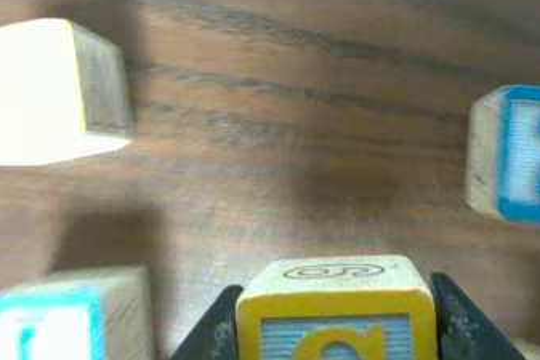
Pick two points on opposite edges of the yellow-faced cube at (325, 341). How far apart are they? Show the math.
Physical size ~ 2.9 cm
Opposite edges: (239, 341), (435, 341)
Size in pixels = 435 - 239 = 196 px
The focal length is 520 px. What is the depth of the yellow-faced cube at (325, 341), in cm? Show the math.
Depth = focal length * physical size / size in pixels = 520 * 2.9 / 196 = 7.7 cm
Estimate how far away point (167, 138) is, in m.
0.151
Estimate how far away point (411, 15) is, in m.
0.150
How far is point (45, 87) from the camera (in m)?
0.123
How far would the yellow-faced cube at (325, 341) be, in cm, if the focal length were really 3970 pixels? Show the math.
Depth = focal length * physical size / size in pixels = 3970 * 2.9 / 196 = 58.7 cm
